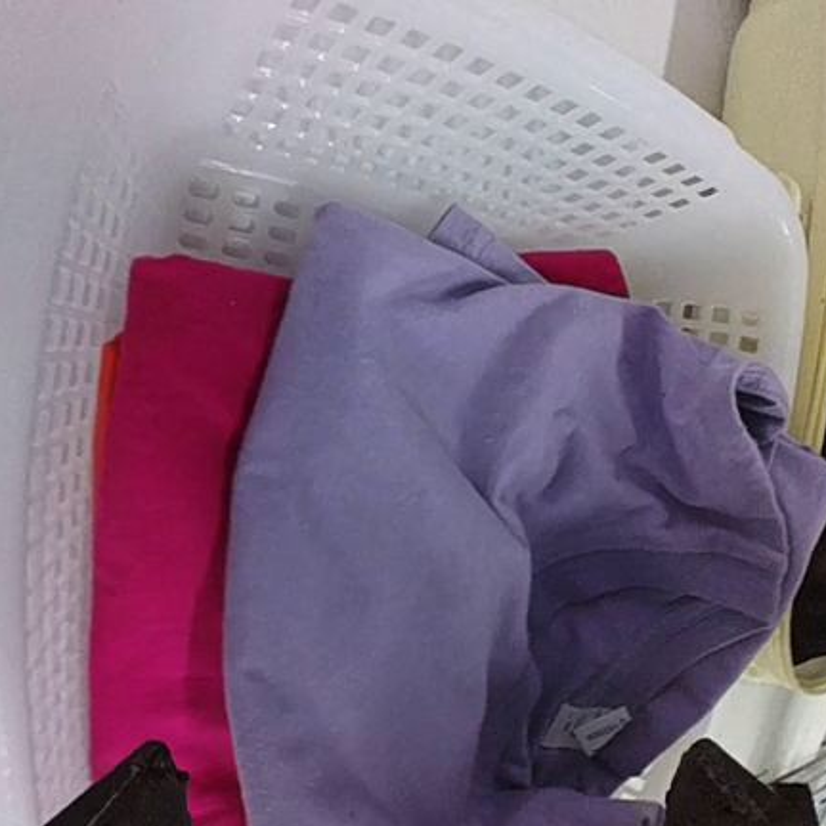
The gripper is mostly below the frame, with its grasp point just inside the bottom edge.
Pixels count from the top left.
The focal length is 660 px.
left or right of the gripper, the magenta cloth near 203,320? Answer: Left
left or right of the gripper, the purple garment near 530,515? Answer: Right
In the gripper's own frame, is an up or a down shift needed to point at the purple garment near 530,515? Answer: Down
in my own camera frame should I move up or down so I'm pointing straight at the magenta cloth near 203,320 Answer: Up
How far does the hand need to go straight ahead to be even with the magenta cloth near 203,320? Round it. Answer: 11 cm
